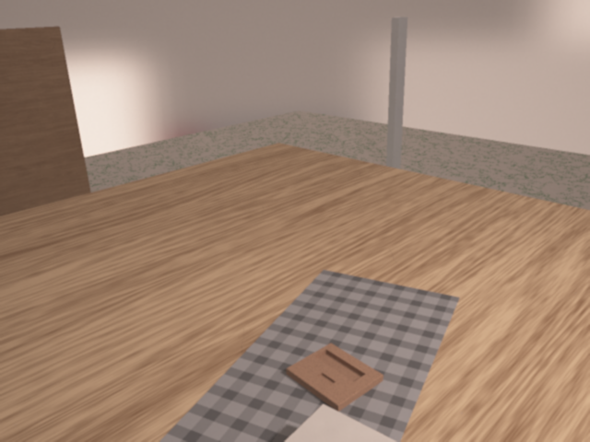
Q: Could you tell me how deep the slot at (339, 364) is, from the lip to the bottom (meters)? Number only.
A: 0.006
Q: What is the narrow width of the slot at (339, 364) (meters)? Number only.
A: 0.019
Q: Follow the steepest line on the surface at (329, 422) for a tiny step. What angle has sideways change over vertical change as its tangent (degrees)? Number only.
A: 90
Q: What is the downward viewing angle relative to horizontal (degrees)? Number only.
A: 22
